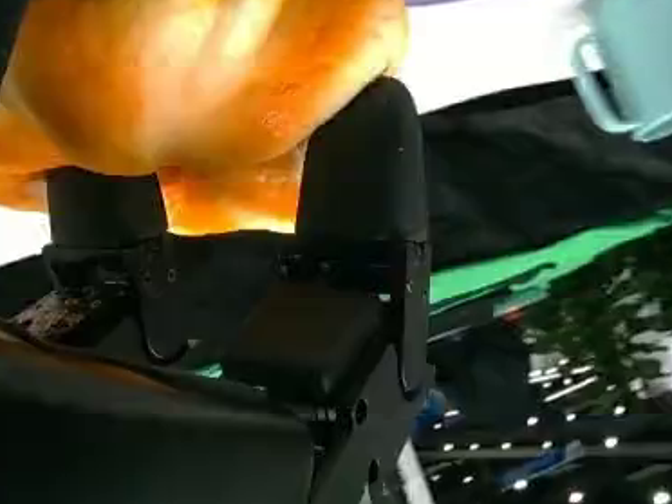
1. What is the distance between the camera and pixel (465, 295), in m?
1.231
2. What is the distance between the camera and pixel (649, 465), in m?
4.997
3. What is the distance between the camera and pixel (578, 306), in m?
4.023
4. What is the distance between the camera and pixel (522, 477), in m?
5.228
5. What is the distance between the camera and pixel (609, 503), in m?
5.031
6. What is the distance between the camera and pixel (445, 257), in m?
0.907
